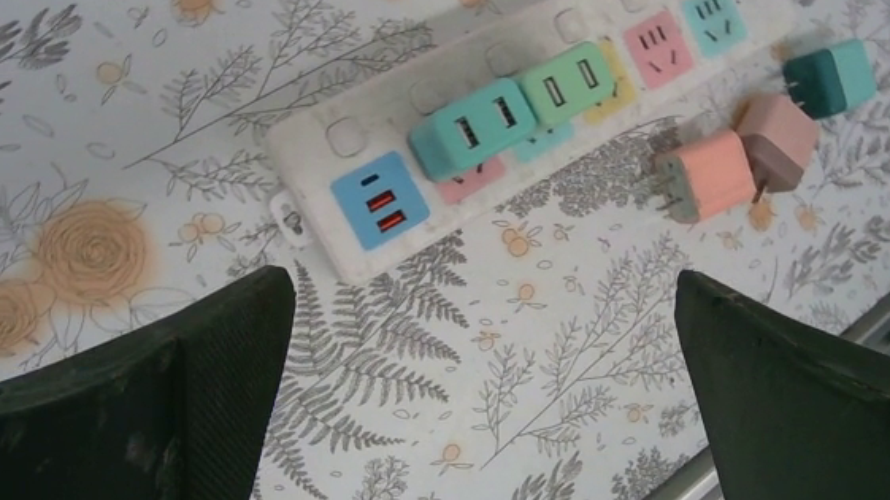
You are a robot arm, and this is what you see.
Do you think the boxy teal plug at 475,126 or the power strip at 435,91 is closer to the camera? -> The boxy teal plug, I think.
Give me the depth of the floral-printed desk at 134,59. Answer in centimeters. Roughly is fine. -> I'd say 27 cm.
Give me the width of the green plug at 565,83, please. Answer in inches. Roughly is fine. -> About 1 in, judging by the image.
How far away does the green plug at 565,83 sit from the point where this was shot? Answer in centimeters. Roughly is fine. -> The green plug at 565,83 sits about 26 cm away.
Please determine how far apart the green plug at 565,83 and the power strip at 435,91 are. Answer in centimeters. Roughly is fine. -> They're about 6 cm apart.
